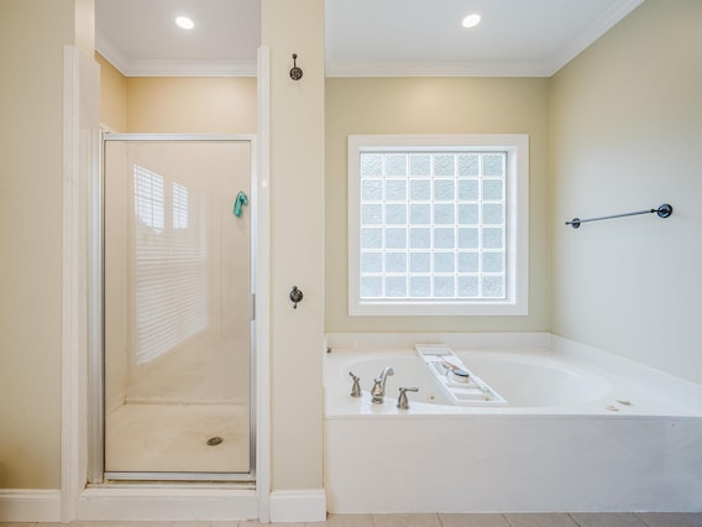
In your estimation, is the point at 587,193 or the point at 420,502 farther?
the point at 587,193

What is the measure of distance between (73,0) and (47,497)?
2189mm

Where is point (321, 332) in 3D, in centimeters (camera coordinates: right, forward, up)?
(-13, 153, -31)

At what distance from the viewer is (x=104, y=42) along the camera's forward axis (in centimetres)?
220

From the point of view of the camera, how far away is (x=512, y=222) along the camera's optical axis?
8.44 feet

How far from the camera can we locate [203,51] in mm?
2352

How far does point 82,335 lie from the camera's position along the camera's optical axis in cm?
152

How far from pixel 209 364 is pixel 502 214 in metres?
2.26

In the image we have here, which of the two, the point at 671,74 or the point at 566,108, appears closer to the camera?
the point at 671,74

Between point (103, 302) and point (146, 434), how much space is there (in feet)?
2.31

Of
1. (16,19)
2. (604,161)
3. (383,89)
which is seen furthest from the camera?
(383,89)

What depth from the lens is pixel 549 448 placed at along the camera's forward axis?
156 centimetres

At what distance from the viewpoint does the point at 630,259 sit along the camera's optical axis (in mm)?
1892

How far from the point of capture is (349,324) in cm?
251

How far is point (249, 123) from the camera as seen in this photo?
254cm

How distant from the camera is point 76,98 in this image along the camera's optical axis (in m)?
1.49

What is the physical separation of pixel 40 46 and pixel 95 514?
208 cm

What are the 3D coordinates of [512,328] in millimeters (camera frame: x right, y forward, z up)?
(1185, 2530, -477)

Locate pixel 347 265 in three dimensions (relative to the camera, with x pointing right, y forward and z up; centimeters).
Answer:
(-2, 249, -1)

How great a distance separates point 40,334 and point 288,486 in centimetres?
129

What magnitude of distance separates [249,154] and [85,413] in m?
1.41

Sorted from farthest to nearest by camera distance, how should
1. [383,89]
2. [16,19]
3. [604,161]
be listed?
[383,89], [604,161], [16,19]

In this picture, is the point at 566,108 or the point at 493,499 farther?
the point at 566,108
